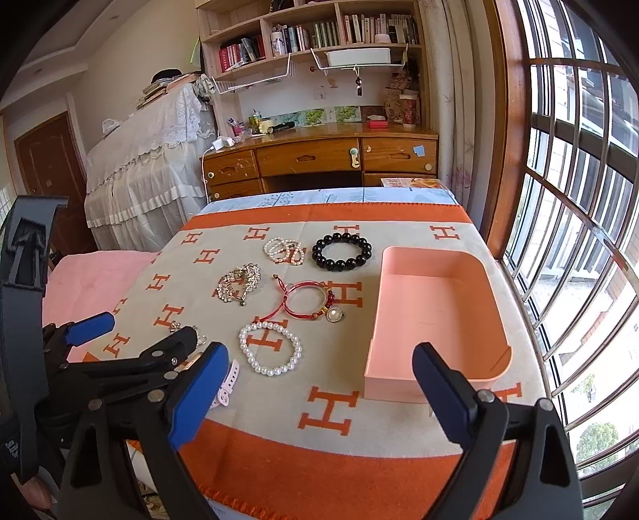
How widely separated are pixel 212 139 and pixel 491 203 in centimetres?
149.0

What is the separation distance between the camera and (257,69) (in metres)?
1.010

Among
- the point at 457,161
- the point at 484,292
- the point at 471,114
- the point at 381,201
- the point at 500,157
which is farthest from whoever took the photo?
the point at 457,161

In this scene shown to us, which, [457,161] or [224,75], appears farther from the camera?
[224,75]

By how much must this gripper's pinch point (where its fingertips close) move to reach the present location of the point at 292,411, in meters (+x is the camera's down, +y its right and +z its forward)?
(0.090, -0.026, 0.072)

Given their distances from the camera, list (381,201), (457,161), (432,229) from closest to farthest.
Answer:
(432,229) < (381,201) < (457,161)

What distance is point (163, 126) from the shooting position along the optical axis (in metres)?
1.031

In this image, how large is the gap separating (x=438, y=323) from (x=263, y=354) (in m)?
0.198

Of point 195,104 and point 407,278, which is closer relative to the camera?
point 407,278

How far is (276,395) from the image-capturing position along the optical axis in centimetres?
21.6

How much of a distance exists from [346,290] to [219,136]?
1416mm

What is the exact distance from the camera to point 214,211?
0.594 m

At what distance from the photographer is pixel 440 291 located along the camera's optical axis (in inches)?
11.20

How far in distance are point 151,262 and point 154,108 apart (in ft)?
4.454

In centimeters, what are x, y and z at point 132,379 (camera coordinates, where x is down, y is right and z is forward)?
(4.8, -8.7, 8.0)

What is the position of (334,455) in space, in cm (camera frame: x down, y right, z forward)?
(15.1, 1.2, 16.6)

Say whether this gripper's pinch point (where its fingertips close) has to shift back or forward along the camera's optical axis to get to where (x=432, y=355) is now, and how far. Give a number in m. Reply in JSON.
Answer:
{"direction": "back", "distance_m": 0.037}

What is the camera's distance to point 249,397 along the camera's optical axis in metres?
0.216

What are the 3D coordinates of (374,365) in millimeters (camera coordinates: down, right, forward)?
(88, 53, 225)

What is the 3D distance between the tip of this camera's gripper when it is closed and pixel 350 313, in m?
0.158

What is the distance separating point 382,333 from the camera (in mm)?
252

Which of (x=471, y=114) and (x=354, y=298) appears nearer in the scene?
(x=354, y=298)

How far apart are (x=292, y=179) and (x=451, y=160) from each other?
2.465 feet

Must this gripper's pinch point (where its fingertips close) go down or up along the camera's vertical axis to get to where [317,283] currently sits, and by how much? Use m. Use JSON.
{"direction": "up", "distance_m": 0.027}

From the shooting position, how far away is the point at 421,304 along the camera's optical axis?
273 millimetres

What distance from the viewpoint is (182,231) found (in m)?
0.541

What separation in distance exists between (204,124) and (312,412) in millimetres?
1543
